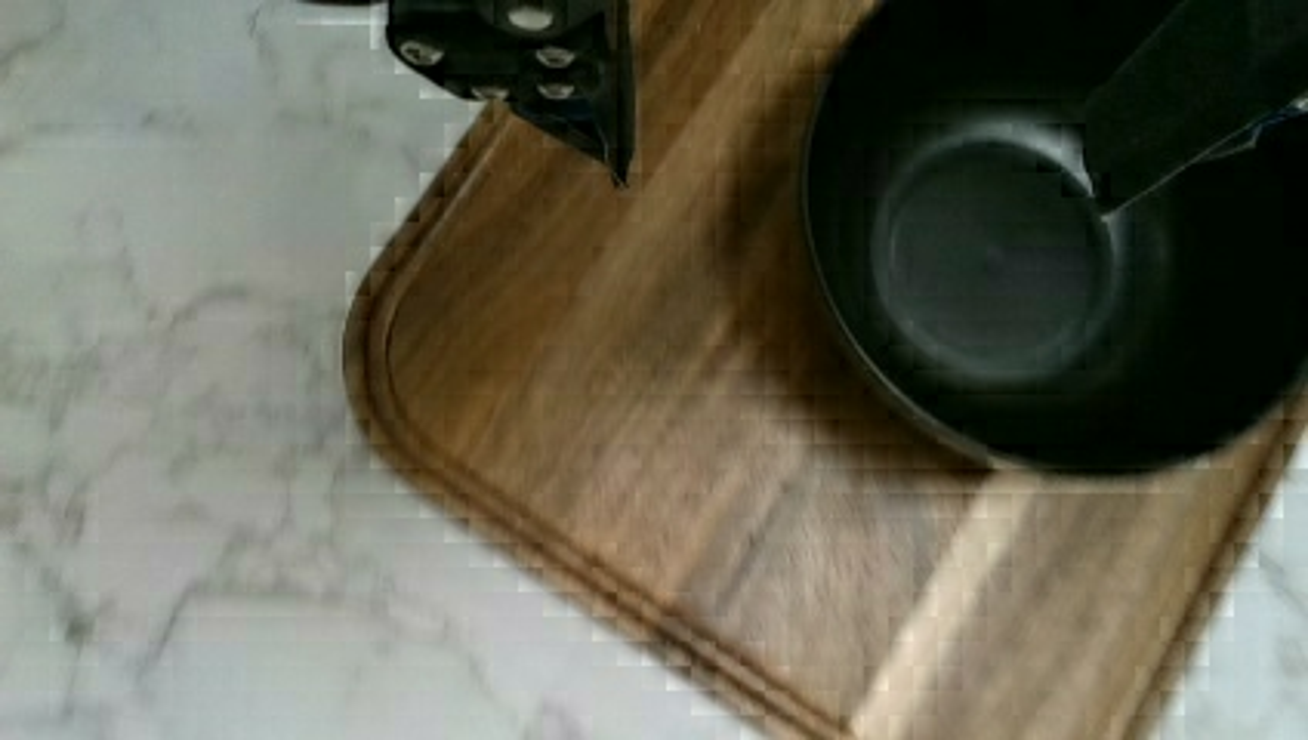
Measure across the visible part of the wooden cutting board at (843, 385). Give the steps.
True span ≈ 30.8 cm
Edges: (477, 126), (1191, 633)
Apparent span = √((1191 - 477)² + (633 - 126)²) = 876 px
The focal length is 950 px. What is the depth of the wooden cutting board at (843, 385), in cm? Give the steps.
Distance from the camera = focal length × true span / apparent span = 950 × 30.8 / 876 = 33.4 cm
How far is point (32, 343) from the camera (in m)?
0.339
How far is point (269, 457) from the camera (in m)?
0.337
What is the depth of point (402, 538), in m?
0.335
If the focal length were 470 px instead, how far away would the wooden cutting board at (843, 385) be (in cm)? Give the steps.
Distance from the camera = focal length × true span / apparent span = 470 × 30.8 / 876 = 16.5 cm
